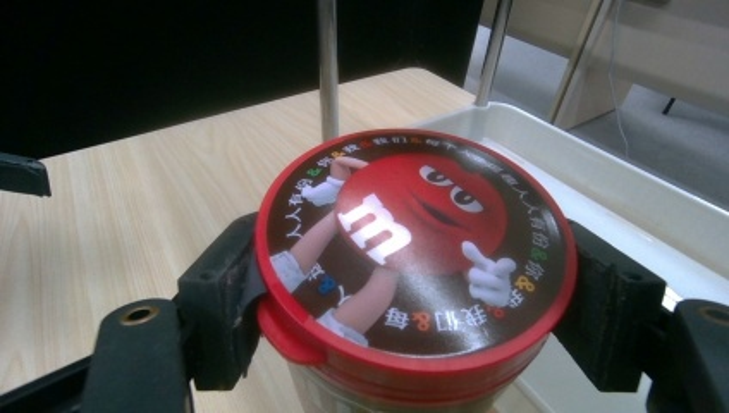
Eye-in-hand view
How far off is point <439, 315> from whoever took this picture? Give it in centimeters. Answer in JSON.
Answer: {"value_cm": 6.7}
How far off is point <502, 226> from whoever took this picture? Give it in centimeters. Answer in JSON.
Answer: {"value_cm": 8.2}
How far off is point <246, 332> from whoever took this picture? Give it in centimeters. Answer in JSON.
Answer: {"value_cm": 7.6}
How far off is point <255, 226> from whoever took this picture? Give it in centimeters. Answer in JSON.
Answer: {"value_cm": 8.6}
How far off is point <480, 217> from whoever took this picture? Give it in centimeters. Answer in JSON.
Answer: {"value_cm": 8.3}
